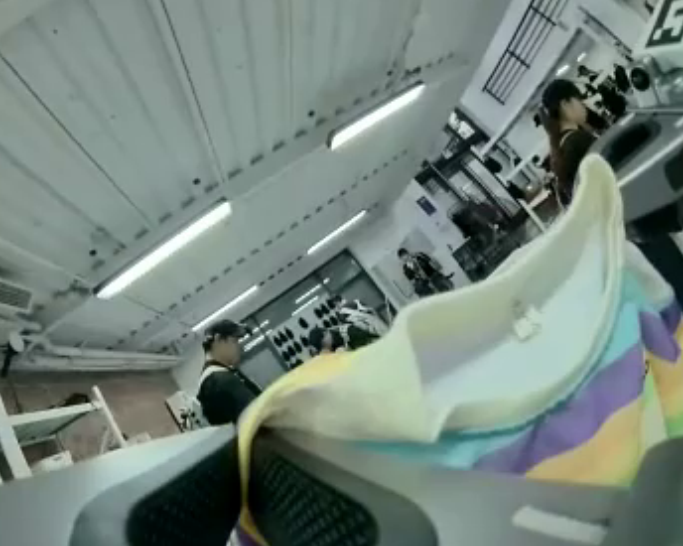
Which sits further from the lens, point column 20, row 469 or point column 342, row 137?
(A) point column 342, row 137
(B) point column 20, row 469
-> A
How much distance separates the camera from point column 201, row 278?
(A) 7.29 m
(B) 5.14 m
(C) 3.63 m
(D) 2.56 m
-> C
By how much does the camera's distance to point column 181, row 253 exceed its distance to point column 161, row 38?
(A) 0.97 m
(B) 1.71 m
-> B
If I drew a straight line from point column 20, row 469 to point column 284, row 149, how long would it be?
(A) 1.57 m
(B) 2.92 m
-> B
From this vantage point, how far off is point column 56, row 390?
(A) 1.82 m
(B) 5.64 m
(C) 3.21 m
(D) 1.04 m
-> A
